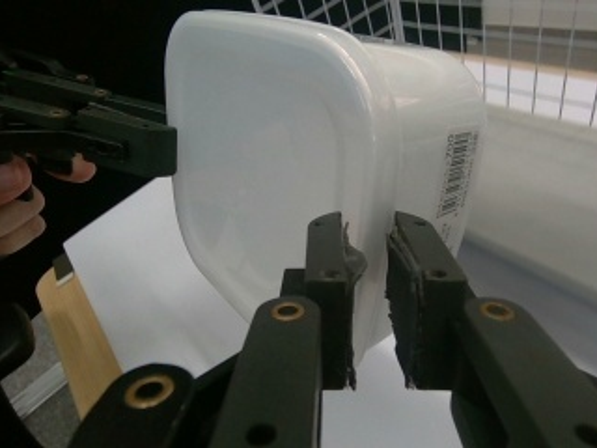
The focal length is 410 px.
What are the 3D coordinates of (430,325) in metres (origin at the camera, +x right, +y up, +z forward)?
(0.024, -0.019, 0.073)

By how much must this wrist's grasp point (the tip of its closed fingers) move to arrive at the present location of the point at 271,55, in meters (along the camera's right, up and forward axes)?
(-0.027, 0.061, 0.020)

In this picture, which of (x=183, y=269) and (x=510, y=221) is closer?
(x=510, y=221)

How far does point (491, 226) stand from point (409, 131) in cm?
22.4

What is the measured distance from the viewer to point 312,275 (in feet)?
0.247

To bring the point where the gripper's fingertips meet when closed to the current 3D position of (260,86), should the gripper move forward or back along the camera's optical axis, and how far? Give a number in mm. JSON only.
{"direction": "forward", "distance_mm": 33}

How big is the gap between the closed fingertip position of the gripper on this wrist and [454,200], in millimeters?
56

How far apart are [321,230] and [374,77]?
0.039 meters

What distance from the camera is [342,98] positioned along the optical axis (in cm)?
10.1

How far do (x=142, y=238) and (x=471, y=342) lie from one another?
445 mm

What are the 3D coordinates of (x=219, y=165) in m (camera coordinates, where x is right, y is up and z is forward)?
(-0.034, 0.025, 0.178)

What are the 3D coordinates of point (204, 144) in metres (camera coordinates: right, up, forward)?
(-0.041, 0.035, 0.183)

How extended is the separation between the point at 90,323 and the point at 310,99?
0.389 m

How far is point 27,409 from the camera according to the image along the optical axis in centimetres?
118.5

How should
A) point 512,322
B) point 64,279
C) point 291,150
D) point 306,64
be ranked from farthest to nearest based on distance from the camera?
point 64,279
point 291,150
point 306,64
point 512,322

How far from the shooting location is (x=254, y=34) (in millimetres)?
136

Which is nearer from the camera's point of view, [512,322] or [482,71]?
[512,322]

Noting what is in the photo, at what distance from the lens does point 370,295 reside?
11.7 cm

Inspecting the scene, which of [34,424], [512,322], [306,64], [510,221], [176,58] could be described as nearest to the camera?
[512,322]

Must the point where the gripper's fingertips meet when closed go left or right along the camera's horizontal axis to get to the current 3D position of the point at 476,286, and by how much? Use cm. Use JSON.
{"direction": "right", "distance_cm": 11.0}

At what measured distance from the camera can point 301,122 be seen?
12.6 centimetres

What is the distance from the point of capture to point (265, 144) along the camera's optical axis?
15.2 cm

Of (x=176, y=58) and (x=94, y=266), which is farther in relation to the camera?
(x=94, y=266)

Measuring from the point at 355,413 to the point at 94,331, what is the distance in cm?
27.9

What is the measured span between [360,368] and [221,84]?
0.202 m

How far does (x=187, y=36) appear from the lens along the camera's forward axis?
0.173 meters

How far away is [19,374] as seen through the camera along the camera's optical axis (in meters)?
1.291
